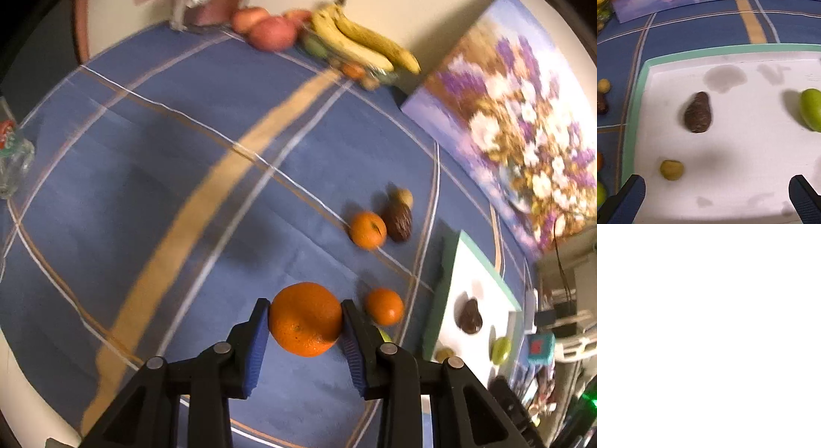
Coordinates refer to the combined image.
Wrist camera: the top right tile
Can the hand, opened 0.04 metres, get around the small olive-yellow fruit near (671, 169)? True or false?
true
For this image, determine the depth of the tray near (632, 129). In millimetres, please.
208 millimetres
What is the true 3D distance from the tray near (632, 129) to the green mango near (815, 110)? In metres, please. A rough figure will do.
0.21 metres
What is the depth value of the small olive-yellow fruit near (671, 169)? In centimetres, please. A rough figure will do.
18 centimetres
